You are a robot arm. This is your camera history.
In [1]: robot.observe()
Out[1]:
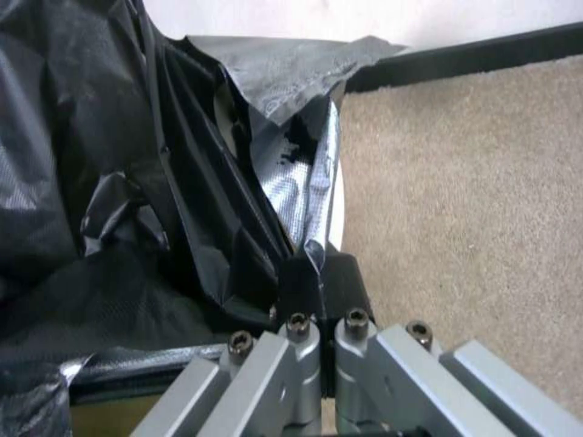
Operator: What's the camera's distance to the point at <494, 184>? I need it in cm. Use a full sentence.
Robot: The point at <494, 184> lies at roughly 47.7 centimetres from the camera.
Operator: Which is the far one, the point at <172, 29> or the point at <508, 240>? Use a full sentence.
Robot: Between the point at <172, 29> and the point at <508, 240>, the object deeper in the scene is the point at <172, 29>.
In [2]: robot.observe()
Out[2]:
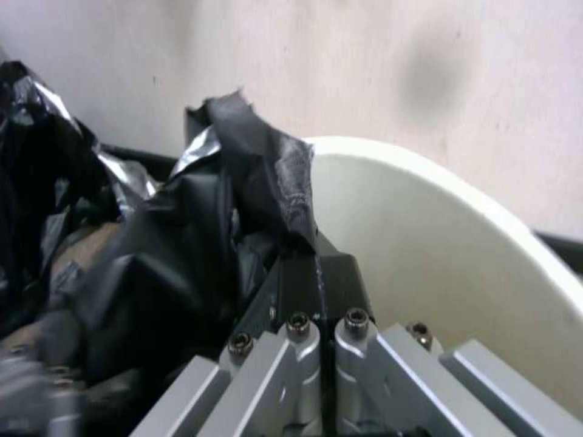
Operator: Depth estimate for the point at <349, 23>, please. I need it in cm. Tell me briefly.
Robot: The point at <349, 23> is at a depth of 39.7 centimetres.
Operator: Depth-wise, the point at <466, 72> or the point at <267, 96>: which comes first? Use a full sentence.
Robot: Weighing the point at <466, 72> against the point at <267, 96> for camera distance, the nearer is the point at <466, 72>.
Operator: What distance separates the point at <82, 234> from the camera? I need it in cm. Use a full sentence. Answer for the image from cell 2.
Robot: Along the camera's viewing axis, the point at <82, 234> is 51.3 centimetres out.
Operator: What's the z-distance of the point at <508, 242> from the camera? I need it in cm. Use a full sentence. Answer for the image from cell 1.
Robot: The camera's distance to the point at <508, 242> comes out to 43.8 centimetres.
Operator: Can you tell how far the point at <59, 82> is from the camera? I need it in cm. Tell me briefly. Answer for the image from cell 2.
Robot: The scene depth at the point at <59, 82> is 52.0 centimetres.
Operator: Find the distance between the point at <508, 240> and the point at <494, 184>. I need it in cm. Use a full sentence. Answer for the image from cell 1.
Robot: Going straight from the point at <508, 240> to the point at <494, 184> covers 7.7 centimetres.
